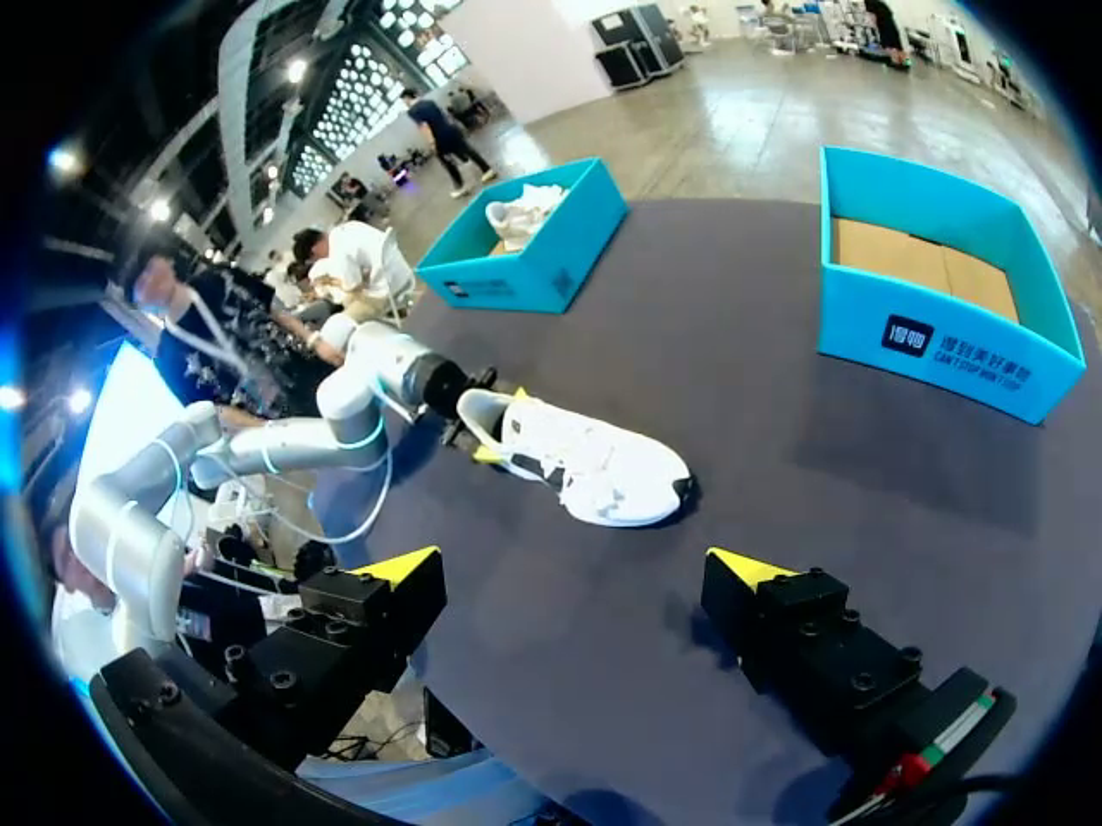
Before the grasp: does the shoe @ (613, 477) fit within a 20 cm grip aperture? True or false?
true
